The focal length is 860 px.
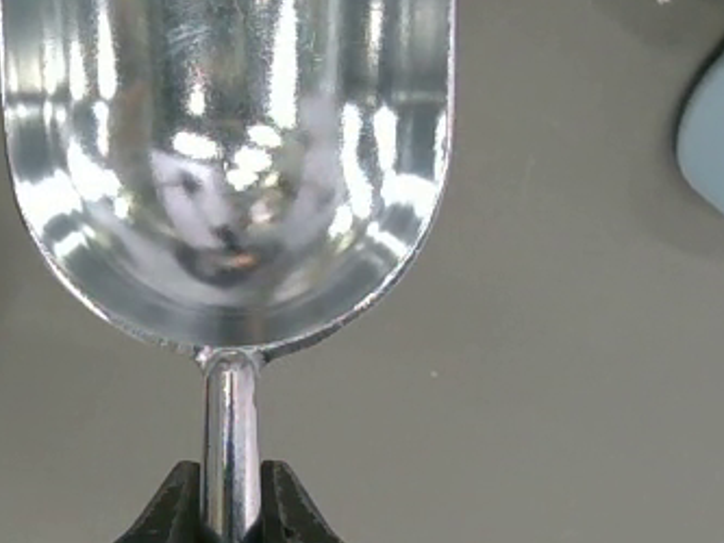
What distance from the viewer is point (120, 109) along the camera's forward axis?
4.17 inches

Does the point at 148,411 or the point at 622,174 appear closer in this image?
the point at 148,411

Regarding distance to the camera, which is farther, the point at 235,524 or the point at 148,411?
the point at 148,411

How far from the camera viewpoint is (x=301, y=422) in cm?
36.4

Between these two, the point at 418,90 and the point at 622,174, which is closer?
the point at 418,90

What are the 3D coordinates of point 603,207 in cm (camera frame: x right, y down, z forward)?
(9.5, -2.5, 35.7)

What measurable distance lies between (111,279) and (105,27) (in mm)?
31

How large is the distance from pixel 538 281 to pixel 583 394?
9.6 centimetres

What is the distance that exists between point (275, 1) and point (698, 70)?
0.264m

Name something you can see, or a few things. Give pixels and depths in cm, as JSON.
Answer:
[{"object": "metal scoop", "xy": [225, 51], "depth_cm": 10.5}]

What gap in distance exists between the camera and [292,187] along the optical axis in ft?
0.364

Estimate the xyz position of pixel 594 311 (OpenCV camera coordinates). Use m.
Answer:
(0.103, 0.019, 0.398)

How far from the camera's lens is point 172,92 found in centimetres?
10.6

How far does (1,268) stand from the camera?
10.23 inches

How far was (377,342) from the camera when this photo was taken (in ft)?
1.154

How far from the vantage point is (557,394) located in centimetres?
42.9

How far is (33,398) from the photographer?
296mm
